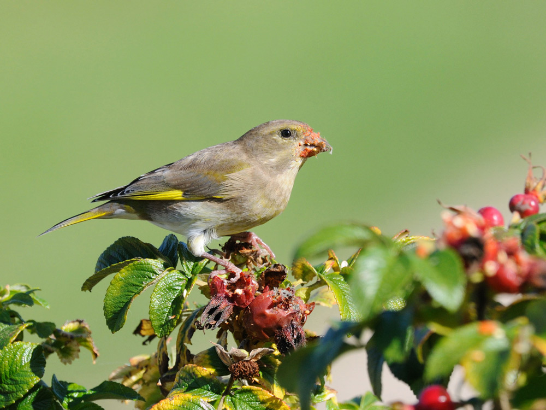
How long would the bird be if I held it up to a ruler?
A: 8.8 cm
B: 14.7 cm
B
Set the gripper width for the bird: how wide is it?
A: 9.3 cm
B: 6.2 cm
B
The bird — depth?
A: 131.3 cm
B: 75.2 cm
C: 43.0 cm
D: 229.4 cm
C
